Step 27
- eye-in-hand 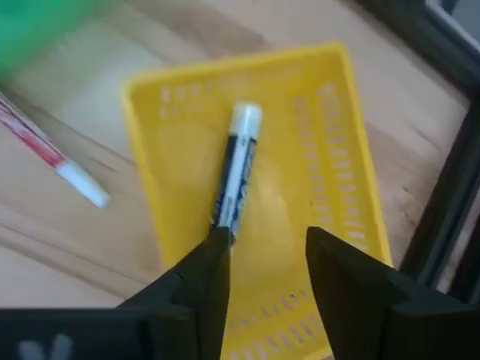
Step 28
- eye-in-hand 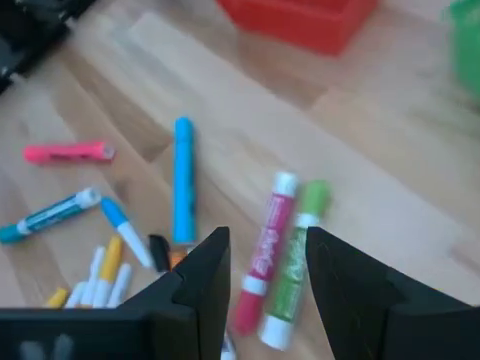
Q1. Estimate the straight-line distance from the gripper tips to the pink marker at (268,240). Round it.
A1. Around 5 in

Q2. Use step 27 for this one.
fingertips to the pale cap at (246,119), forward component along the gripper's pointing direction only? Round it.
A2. Around 4 in

